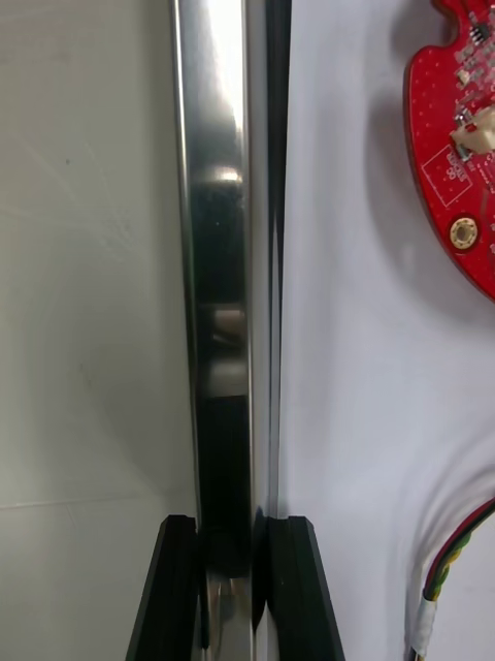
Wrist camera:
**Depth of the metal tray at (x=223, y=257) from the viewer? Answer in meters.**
Looks like 0.068m.

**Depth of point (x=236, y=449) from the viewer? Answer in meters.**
Looks like 0.078m.

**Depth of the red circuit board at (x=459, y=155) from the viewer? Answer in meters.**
Looks like 0.075m.

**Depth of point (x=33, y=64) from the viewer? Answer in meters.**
Looks like 0.083m.

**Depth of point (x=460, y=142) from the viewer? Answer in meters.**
Looks like 0.075m.

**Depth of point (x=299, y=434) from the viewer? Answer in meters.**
Looks like 0.107m.

